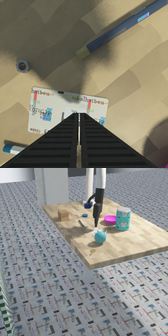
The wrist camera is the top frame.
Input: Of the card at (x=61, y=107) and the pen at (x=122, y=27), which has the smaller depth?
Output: The pen
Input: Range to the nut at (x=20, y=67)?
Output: Approximately 118 millimetres
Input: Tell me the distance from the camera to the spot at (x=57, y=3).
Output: Approximately 112 millimetres
